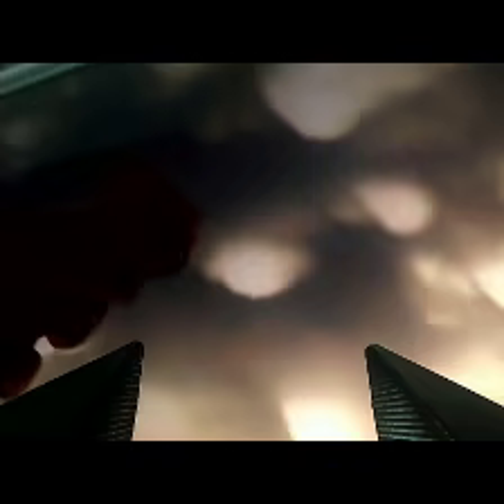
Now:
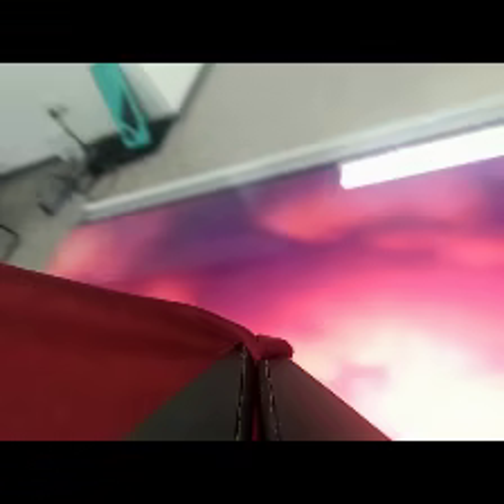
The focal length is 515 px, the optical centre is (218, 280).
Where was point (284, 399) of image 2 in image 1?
on the gripper
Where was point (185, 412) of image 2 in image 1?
on the gripper
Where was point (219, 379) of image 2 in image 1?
on the gripper
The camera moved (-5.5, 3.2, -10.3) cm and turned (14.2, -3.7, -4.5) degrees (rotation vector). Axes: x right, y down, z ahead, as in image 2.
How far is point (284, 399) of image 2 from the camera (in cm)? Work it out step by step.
Same point in image 1: it moves with the camera, so can't triangulate
Depth ~ 12.1 cm
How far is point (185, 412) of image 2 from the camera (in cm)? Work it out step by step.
Same point in image 1: it moves with the camera, so can't triangulate
Depth ~ 11.0 cm
